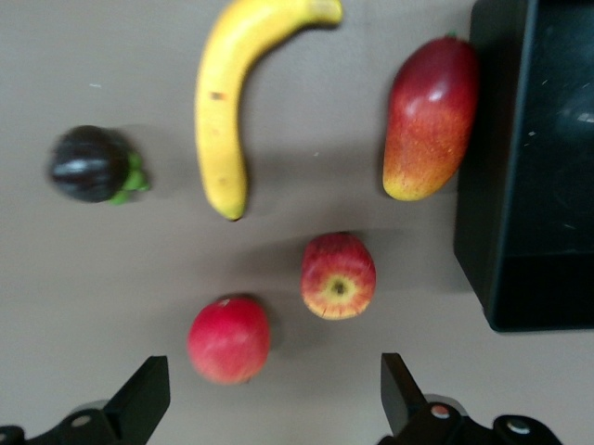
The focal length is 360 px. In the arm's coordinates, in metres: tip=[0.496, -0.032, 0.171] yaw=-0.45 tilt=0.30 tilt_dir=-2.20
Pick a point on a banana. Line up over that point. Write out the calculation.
Banana: pixel (251, 27)
Going straight down, the gripper lands at: (299, 219)
Gap right in the image ~ -0.030 m
Gap up in the image ~ 0.157 m
Image right, in the arm's axes = (cos(yaw), sin(yaw)) = (cos(-0.45), sin(-0.45)) = (0.900, -0.435)
Image up, in the arm's axes = (-sin(yaw), cos(yaw)) = (0.435, 0.900)
Move = gap right * image right + gap up * image up = -0.030 * (0.900, -0.435) + 0.157 * (0.435, 0.900) = (0.041, 0.154) m
Goal = tip + move = (0.496, -0.032) + (0.041, 0.154) = (0.537, 0.122) m
Length of the move = sqrt(0.041**2 + 0.154**2) = 0.159 m
Lined up before the move (within 0.02 m)? 0.159 >= 0.02, so no
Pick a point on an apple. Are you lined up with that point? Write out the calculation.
Apple: pixel (337, 266)
Going straight down, the gripper lands at: (299, 219)
Gap right in the image ~ 0.033 m
Gap up in the image ~ -0.020 m
Image right, in the arm's axes = (cos(yaw), sin(yaw)) = (cos(-0.45), sin(-0.45)) = (0.900, -0.435)
Image up, in the arm's axes = (-sin(yaw), cos(yaw)) = (0.435, 0.900)
Move = gap right * image right + gap up * image up = 0.033 * (0.900, -0.435) + (-0.020) * (0.435, 0.900) = (0.021, -0.032) m
Goal = tip + move = (0.496, -0.032) + (0.021, -0.032) = (0.517, -0.064) m
Length of the move = sqrt(0.021**2 + (-0.032)**2) = 0.038 m
Lined up (within 0.02 m)? 0.038 >= 0.02, so no
